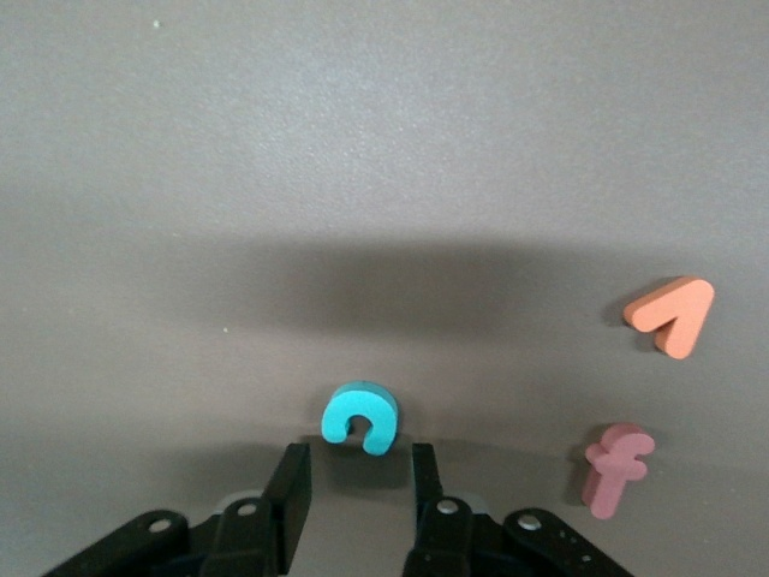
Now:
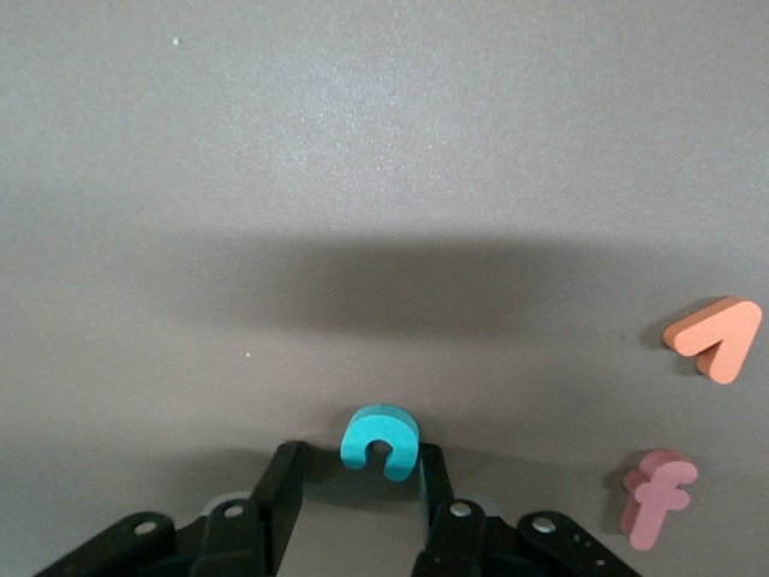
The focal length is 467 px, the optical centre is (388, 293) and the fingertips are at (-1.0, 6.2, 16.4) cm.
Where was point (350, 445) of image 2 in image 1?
[330, 419]
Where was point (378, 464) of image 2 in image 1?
[358, 438]
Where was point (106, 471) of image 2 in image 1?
[111, 465]
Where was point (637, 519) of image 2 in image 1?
[598, 490]
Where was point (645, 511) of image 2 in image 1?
[606, 482]
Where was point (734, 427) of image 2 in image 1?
[689, 400]
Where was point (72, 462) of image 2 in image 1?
[76, 455]
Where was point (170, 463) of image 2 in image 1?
[172, 456]
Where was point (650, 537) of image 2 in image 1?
[610, 507]
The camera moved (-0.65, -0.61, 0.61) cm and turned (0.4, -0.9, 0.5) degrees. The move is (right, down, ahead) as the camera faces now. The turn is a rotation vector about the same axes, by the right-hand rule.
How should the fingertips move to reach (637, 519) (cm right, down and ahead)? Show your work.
Same point in image 1: (598, 490)
Lens distortion: small
Corrected for the turn = (598, 490) rotated by (-0.4, 0.9, -0.5) degrees = (609, 493)
Parallax in x = 609 − 637 = -28 px
Pixels from centre = 609 − 388 = 221 px
Depth = (focal length × move right − pixels from centre × move ahead) / parallax = (467 × (-0.65) − 221 × 0.61) / (-28) = (-303.55 − 134.81) / (-28) = -438.36 / (-28) = 15.7 cm
Right of the camera ≈ 8.5 cm
Down from the camera ≈ 7.7 cm
From the fingertips = (right, down, depth) − fingertips = (8.5, 7.7, 15.7) − (-1.0, 6.2, 16.4) = (9.5, 1.5, -0.7) cm
Between the fingers? no
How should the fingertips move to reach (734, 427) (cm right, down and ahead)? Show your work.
Same point in image 1: (689, 400)
Lens distortion: small
Corrected for the turn = (689, 400) rotated by (-0.4, 0.9, -0.5) degrees = (701, 402)
Parallax in x = 701 − 734 = -33 px
Pixels from centre = 701 − 388 = 313 px
Depth = (focal length × move right − pixels from centre × move ahead) / parallax = (467 × (-0.65) − 313 × 0.61) / (-33) = (-303.55 − 190.93) / (-33) = -494.48 / (-33) = 15.0 cm
Right of the camera ≈ 11.3 cm
Down from the camera ≈ 4.3 cm
From the fingertips = (right, down, depth) − fingertips = (11.3, 4.3, 15.0) − (-1.0, 6.2, 16.4) = (12.3, -1.9, -1.4) cm
Between the fingers? no
